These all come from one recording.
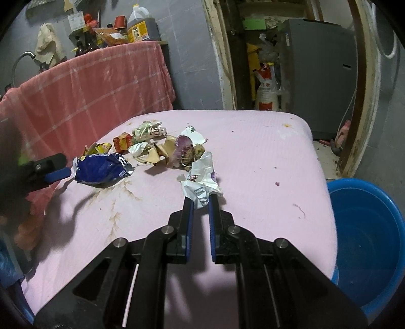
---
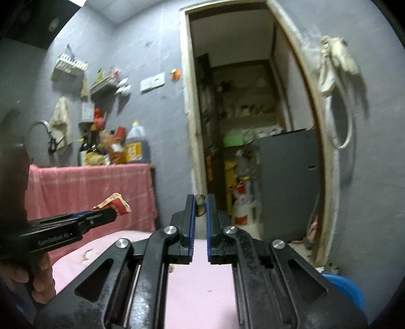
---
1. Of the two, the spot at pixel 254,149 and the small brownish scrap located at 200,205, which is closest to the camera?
The small brownish scrap located at 200,205
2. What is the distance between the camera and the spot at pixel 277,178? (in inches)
38.9 inches
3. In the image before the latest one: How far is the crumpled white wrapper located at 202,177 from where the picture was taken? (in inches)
5.4 inches
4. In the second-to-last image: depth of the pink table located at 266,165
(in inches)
6.3 inches
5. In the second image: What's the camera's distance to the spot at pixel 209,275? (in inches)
9.4 inches
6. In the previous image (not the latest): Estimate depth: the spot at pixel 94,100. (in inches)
12.9 inches
